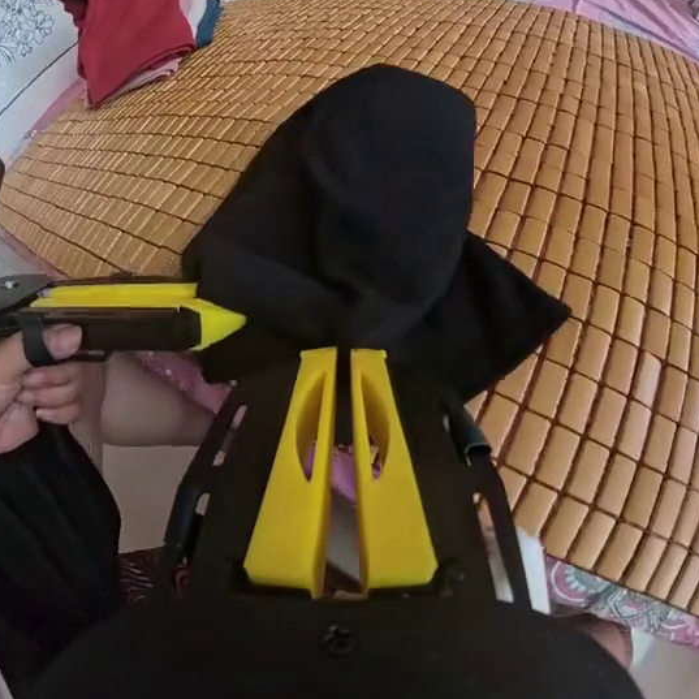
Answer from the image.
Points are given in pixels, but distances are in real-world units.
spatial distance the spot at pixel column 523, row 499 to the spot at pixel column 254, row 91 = 66 cm.
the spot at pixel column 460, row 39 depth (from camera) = 48 cm.
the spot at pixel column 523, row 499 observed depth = 24 cm.
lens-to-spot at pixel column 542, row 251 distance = 31 cm.
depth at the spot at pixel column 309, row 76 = 49 cm.
